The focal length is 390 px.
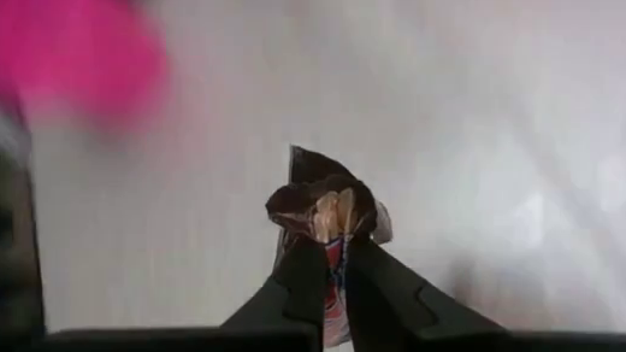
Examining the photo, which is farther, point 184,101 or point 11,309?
point 11,309

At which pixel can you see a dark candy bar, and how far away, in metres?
(323, 211), 0.103 metres

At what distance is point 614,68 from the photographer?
0.707ft

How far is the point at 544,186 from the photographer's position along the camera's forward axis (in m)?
0.217

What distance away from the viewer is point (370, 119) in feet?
0.888

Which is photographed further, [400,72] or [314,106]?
[314,106]

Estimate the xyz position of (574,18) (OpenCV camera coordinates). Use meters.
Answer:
(0.152, -0.091, 0.229)

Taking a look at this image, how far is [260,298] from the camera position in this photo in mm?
67

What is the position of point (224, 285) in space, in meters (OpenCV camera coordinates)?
(-0.067, 0.082, 0.291)

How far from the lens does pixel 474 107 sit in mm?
243

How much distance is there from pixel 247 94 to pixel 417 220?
17.1 cm

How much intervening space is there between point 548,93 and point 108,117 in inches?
15.03

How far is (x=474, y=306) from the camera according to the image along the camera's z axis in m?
0.219

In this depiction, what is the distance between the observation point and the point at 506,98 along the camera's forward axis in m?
0.236

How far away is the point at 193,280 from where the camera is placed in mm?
305

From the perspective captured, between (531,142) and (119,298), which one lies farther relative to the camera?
(119,298)

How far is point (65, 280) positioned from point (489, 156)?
385mm

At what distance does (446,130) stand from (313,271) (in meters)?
0.194
